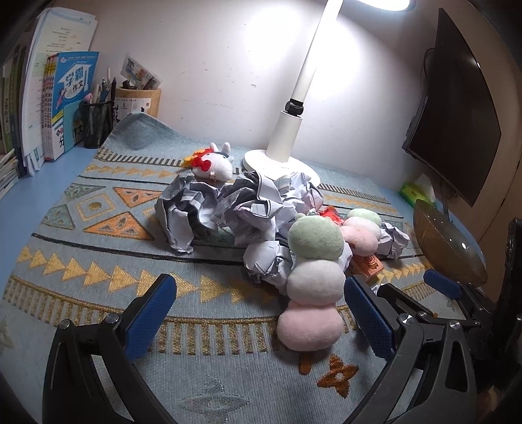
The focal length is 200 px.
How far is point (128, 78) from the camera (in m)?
0.260
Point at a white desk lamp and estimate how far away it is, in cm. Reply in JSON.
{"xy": [274, 162], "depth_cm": 38.5}
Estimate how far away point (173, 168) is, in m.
0.297
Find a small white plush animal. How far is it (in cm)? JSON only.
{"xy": [214, 164], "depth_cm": 27.2}
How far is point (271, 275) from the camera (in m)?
0.156
